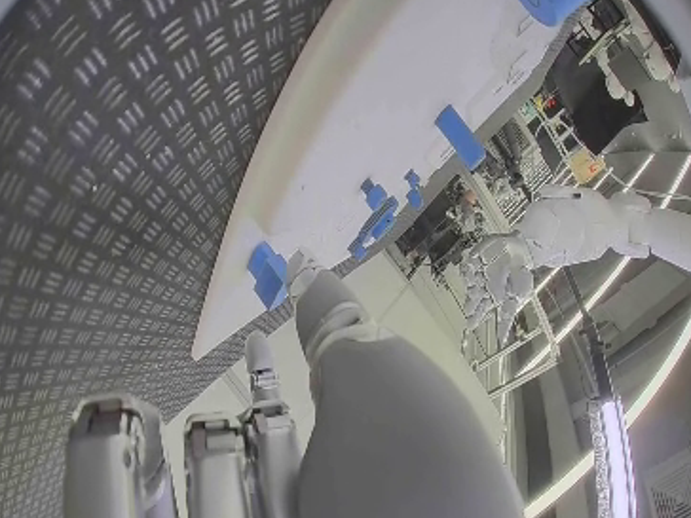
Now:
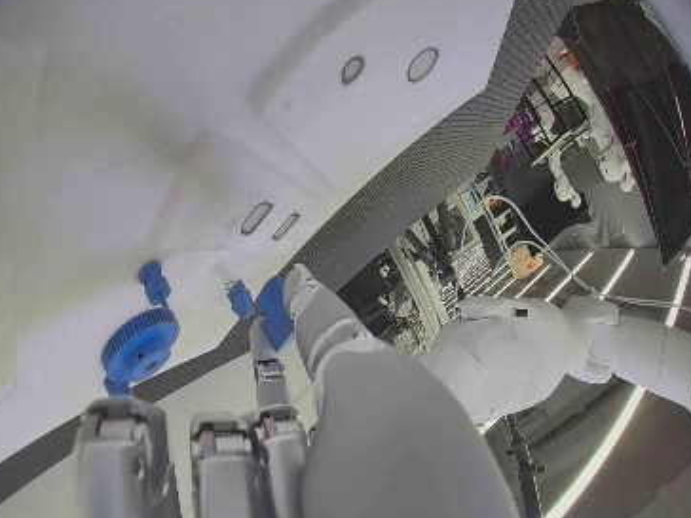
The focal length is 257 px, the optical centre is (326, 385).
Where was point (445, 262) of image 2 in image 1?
[513, 170]
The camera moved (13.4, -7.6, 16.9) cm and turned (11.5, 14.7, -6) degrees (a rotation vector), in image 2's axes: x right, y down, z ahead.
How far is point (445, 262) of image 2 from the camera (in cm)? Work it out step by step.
Match in image 1: (513, 170)
Lens distortion: too large to triangulate
Depth ≈ 65.6 cm
